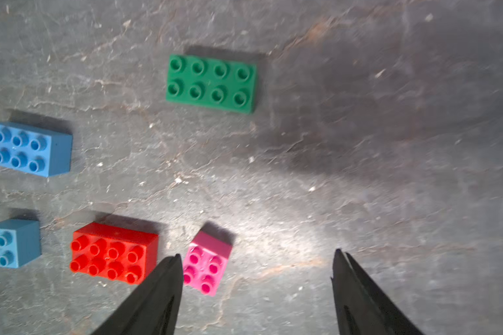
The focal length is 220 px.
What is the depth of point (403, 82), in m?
0.161
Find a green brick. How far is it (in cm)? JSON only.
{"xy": [211, 82], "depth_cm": 15.7}
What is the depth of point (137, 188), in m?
0.191
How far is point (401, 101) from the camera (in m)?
0.163
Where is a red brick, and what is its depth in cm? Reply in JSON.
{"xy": [114, 253], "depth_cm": 17.7}
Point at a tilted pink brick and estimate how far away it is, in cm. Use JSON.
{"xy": [207, 266], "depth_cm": 16.6}
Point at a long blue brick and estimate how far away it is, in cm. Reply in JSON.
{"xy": [23, 148], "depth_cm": 17.7}
